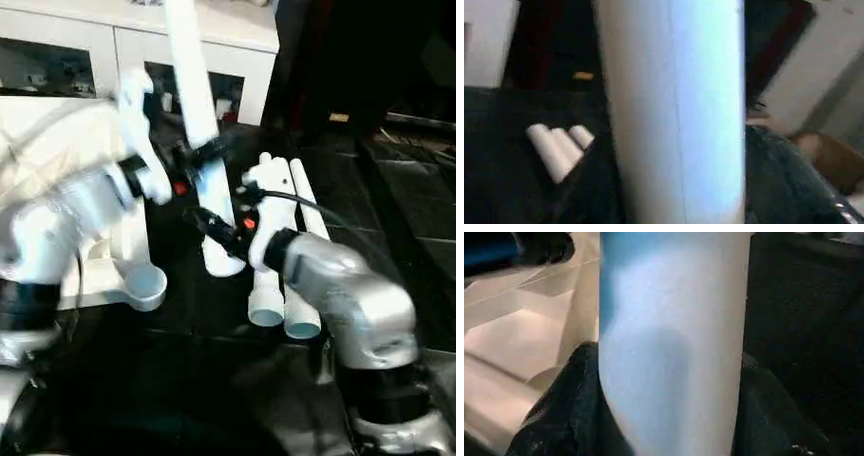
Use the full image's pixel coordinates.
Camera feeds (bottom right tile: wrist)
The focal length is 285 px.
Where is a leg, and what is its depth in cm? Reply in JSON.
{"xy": [671, 340], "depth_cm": 7.2}
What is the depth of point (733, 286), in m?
0.07
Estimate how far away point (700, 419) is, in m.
0.07
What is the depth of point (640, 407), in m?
0.07
